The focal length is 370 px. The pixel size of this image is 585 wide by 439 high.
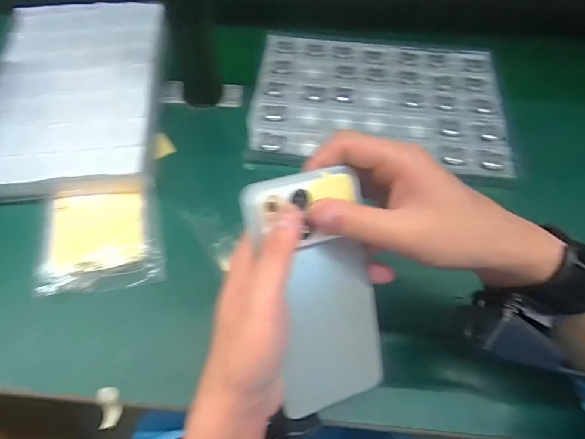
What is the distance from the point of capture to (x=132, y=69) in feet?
1.45

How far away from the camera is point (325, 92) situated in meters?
0.48

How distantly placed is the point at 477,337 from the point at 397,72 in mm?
391

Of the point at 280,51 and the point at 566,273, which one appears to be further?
the point at 280,51

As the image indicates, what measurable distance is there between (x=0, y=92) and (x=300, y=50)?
1.290ft

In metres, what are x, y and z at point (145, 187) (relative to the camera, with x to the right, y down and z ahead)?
(-0.162, -0.035, 0.388)

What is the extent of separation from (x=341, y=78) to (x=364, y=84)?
0.03m

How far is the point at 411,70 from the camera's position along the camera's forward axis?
52.0 cm

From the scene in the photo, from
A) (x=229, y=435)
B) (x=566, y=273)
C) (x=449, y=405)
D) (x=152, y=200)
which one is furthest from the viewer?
(x=152, y=200)

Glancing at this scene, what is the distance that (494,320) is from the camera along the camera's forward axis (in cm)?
23.9

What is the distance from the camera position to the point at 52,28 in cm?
48.7

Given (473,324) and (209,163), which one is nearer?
(473,324)

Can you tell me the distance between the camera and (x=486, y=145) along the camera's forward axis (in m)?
0.45

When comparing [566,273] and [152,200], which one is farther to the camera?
[152,200]

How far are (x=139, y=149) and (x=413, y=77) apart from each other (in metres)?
0.37

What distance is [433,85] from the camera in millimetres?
503

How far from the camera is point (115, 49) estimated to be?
1.519 feet

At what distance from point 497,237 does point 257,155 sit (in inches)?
10.77

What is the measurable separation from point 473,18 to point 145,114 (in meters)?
0.65

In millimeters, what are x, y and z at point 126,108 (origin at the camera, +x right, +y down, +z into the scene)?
(-195, -130, 413)

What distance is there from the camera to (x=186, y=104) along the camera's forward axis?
44.7 cm

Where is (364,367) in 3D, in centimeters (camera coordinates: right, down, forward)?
(5.0, 10.4, 26.6)

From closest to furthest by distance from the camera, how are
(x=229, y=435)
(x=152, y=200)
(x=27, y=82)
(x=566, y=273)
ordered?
(x=229, y=435), (x=566, y=273), (x=152, y=200), (x=27, y=82)
